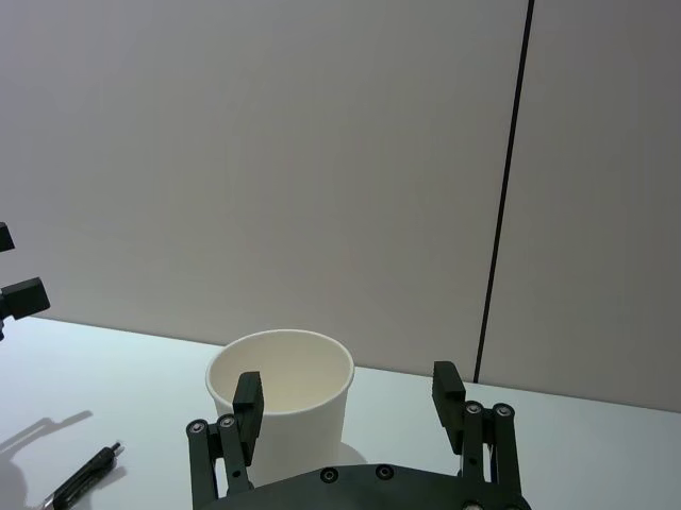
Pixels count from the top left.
Is it the case that point column 30, row 55 is closer to the camera than point column 588, row 61?
Answer: no
Tell me the distance between the camera and point column 474, row 75.
Answer: around 0.337 m
How far does point column 241, row 244 lie from the point of view of this shot?
Answer: around 0.438 m
From this vantage point, how far off is point column 243, row 425?
Answer: around 0.139 m
How much more depth does point column 247, row 82 have than point column 624, row 128?
Answer: around 0.053 m
Not the pixel distance, the real one: how far is point column 243, row 425 from point column 474, row 75?
Answer: around 0.317 m
What's the spatial distance between point column 247, row 82 and point column 241, row 244?
Answer: around 0.159 m
